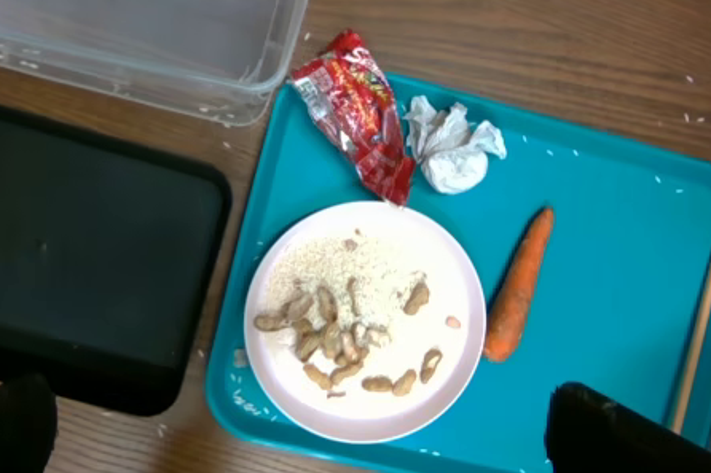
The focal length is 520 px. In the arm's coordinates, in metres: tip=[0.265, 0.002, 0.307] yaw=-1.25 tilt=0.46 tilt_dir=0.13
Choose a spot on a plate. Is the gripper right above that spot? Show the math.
Plate: pixel (359, 418)
Going straight down, the gripper lands at: (263, 263)
Error right in the picture ≈ 0.076 m
Error up in the picture ≈ -0.122 m
Picture right, in the arm's axes = (cos(yaw), sin(yaw)) = (cos(-1.25), sin(-1.25)) = (0.315, -0.949)
Picture up, in the arm's axes = (-sin(yaw), cos(yaw)) = (0.949, 0.315)
Move = error right · picture right + error up · picture up = 0.076 · (0.315, -0.949) + (-0.122) · (0.949, 0.315) = (-0.092, -0.111) m
Goal = tip + move = (0.265, 0.002) + (-0.092, -0.111) = (0.173, -0.109) m
Distance to move = √((-0.092)² + (-0.111)²) = 0.144 m
Lined up (within 0.02 m)? 0.144 ≥ 0.02, so no
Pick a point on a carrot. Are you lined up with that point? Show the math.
Carrot: pixel (509, 316)
Going straight down, the gripper lands at: (263, 263)
Error right in the picture ≈ 0.189 m
Error up in the picture ≈ -0.040 m
Picture right, in the arm's axes = (cos(yaw), sin(yaw)) = (cos(-1.25), sin(-1.25)) = (0.315, -0.949)
Picture up, in the arm's axes = (-sin(yaw), cos(yaw)) = (0.949, 0.315)
Move = error right · picture right + error up · picture up = 0.189 · (0.315, -0.949) + (-0.040) · (0.949, 0.315) = (0.022, -0.192) m
Goal = tip + move = (0.265, 0.002) + (0.022, -0.192) = (0.287, -0.190) m
Distance to move = √(0.022² + (-0.192)²) = 0.193 m
Lined up (within 0.02 m)? 0.193 ≥ 0.02, so no
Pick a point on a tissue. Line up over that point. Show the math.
Tissue: pixel (451, 148)
Going straight down, the gripper lands at: (263, 263)
Error right in the picture ≈ 0.141 m
Error up in the picture ≈ 0.088 m
Picture right, in the arm's axes = (cos(yaw), sin(yaw)) = (cos(-1.25), sin(-1.25)) = (0.315, -0.949)
Picture up, in the arm's axes = (-sin(yaw), cos(yaw)) = (0.949, 0.315)
Move = error right · picture right + error up · picture up = 0.141 · (0.315, -0.949) + 0.088 · (0.949, 0.315) = (0.128, -0.106) m
Goal = tip + move = (0.265, 0.002) + (0.128, -0.106) = (0.393, -0.104) m
Distance to move = √(0.128² + (-0.106)²) = 0.166 m
Lined up before moving (within 0.02 m)? 0.166 ≥ 0.02, so no
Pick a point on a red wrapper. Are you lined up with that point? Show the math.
Red wrapper: pixel (341, 85)
Going straight down, the gripper lands at: (263, 263)
Error right in the picture ≈ 0.057 m
Error up in the picture ≈ 0.134 m
Picture right, in the arm's axes = (cos(yaw), sin(yaw)) = (cos(-1.25), sin(-1.25)) = (0.315, -0.949)
Picture up, in the arm's axes = (-sin(yaw), cos(yaw)) = (0.949, 0.315)
Move = error right · picture right + error up · picture up = 0.057 · (0.315, -0.949) + 0.134 · (0.949, 0.315) = (0.145, -0.012) m
Goal = tip + move = (0.265, 0.002) + (0.145, -0.012) = (0.410, -0.010) m
Distance to move = √(0.145² + (-0.012)²) = 0.145 m
Lined up (within 0.02 m)? 0.145 ≥ 0.02, so no
